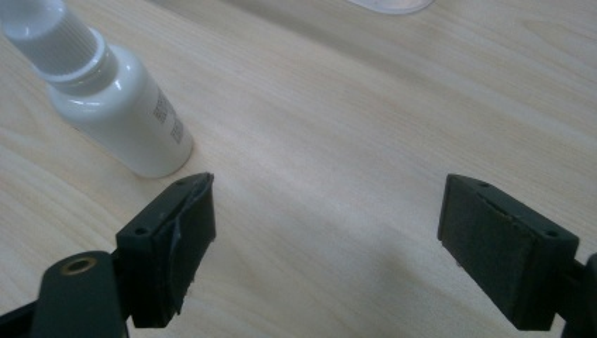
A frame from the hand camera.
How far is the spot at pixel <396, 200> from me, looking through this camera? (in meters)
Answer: Roughly 0.130 m from the viewpoint.
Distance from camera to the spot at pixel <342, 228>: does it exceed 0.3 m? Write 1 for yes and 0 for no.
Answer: 0
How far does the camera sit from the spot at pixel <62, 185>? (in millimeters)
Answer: 137 mm or so.
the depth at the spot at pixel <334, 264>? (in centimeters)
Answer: 12.1 cm or so.
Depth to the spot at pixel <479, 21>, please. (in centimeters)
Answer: Around 16.3 cm.
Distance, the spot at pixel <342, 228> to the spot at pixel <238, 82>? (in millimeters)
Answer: I'd say 88 mm.
